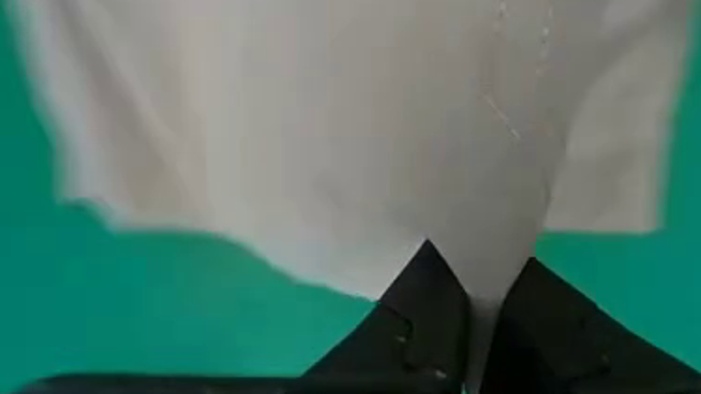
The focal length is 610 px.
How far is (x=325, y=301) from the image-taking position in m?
0.305

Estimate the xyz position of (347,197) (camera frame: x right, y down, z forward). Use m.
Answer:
(-0.001, 0.000, 0.290)

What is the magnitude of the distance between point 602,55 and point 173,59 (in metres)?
0.198

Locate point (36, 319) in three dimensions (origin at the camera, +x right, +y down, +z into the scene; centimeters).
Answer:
(-16.1, 6.2, 32.8)

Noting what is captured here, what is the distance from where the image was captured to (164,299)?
31.6 cm

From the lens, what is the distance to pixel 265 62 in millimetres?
280

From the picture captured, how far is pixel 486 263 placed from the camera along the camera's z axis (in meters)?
0.089

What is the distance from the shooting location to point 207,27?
28.0 centimetres

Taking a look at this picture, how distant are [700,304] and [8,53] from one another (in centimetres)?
35.5

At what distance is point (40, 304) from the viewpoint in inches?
12.83

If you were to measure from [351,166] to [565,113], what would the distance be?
102mm

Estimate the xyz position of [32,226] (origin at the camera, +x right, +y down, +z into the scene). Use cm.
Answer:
(-16.0, 1.4, 31.8)

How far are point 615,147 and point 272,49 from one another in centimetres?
16.4

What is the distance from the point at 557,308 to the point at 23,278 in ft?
1.042

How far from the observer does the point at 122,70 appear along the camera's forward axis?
290 mm

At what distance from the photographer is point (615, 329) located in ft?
0.221

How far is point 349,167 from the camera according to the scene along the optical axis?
0.287 m

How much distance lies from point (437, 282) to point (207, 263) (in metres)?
0.244
